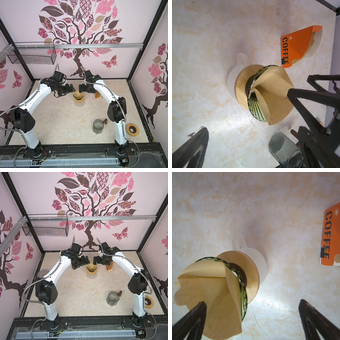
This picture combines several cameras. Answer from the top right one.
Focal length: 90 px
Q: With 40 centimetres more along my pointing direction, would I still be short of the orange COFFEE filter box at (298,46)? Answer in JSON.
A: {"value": false}
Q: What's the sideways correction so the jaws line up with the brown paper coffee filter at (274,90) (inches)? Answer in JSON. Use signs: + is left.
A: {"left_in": -1.9}
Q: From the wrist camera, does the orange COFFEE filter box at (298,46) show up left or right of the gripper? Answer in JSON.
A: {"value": "right"}
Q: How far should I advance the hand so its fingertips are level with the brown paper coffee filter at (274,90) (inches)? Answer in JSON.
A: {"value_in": 4.3}
